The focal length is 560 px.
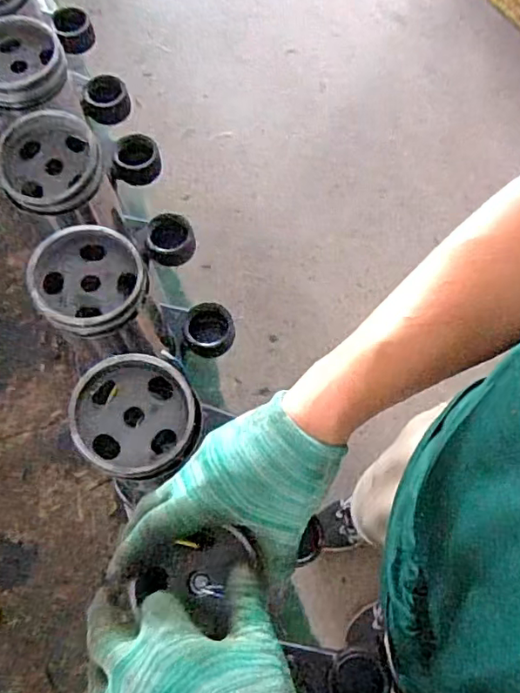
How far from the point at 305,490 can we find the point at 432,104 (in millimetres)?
1634

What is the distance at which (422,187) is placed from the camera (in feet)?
5.33

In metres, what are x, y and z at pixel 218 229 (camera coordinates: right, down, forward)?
(-0.113, -0.321, 1.573)

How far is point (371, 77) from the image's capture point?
173.8 cm

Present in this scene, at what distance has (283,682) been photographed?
295 millimetres

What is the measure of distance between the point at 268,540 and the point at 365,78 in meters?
1.68

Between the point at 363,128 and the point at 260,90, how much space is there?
32.8cm

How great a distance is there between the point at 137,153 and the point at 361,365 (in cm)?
47.2

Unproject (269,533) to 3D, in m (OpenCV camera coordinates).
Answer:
(0.007, 0.123, 0.365)

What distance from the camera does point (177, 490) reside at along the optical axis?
37.3cm

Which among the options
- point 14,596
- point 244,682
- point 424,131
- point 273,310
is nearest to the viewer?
point 244,682

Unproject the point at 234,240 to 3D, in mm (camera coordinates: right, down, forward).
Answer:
(-67, -289, 1564)

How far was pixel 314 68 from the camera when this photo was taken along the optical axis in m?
1.75

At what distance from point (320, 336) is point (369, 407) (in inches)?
44.11

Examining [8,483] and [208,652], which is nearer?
[208,652]

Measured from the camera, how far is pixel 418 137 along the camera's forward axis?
5.465ft

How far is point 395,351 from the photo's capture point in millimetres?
353

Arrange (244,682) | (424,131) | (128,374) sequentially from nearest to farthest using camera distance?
(244,682), (128,374), (424,131)

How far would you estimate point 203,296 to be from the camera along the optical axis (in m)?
1.48

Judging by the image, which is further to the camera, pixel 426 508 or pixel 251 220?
pixel 251 220

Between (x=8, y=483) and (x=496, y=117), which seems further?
(x=496, y=117)

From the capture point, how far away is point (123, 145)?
2.280 ft

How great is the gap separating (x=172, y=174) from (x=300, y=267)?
439 millimetres
